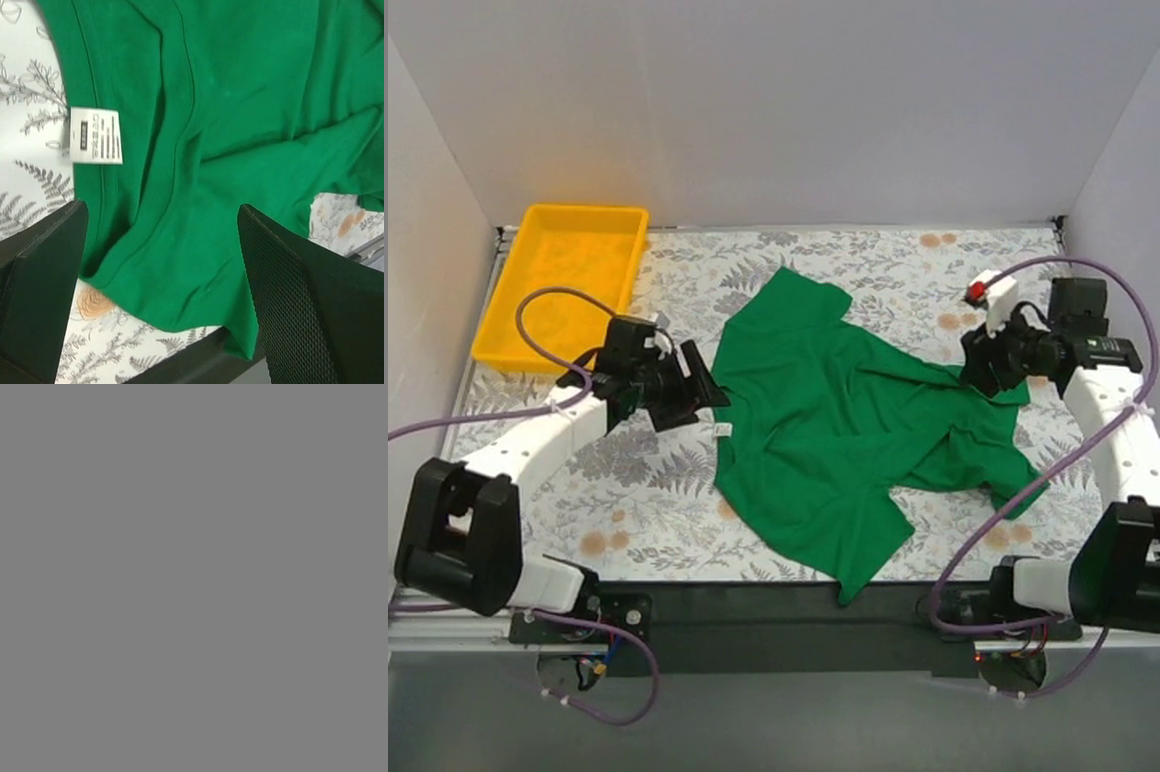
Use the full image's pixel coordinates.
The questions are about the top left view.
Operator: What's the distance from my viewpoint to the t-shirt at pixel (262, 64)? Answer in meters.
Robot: It's roughly 0.247m from the lens.
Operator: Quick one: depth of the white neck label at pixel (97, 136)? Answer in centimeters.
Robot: 20.4cm, roughly.
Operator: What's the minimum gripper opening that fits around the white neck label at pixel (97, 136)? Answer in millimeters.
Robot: Around 28mm, I'd say.
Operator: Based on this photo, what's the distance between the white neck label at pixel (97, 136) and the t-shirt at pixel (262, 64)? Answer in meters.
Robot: approx 0.125m
